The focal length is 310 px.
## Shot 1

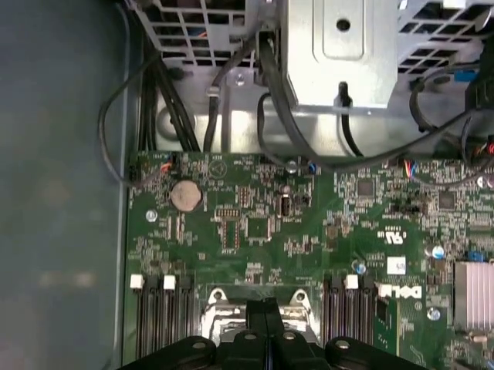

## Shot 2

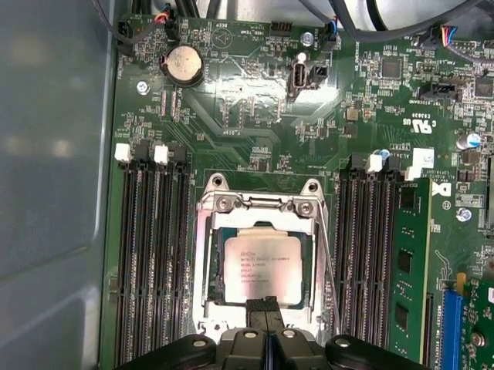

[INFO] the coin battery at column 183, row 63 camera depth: 0.173 metres.
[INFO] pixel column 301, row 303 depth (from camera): 0.173 metres.
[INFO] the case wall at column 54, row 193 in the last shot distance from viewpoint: 0.129 metres.
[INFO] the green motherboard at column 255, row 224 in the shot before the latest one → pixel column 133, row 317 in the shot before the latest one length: 0.102 metres.
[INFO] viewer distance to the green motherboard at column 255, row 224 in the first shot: 0.209 metres.
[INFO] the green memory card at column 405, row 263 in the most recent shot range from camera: 0.163 metres.
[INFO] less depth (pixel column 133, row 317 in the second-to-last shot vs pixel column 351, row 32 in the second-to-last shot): Pixel column 351, row 32 in the second-to-last shot.
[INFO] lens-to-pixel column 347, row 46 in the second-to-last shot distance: 0.131 metres.
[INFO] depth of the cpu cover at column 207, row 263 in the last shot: 0.174 metres.
